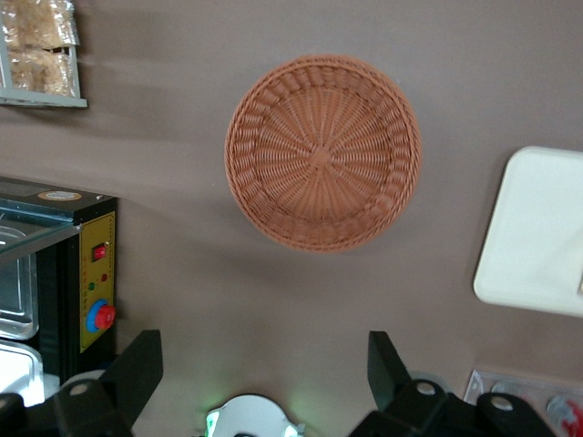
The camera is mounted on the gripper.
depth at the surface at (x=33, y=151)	62 centimetres.
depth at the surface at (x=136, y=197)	63 centimetres.
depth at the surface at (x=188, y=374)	72 centimetres.
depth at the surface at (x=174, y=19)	55 centimetres.
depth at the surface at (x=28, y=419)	10 centimetres.
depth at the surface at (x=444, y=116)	55 centimetres.
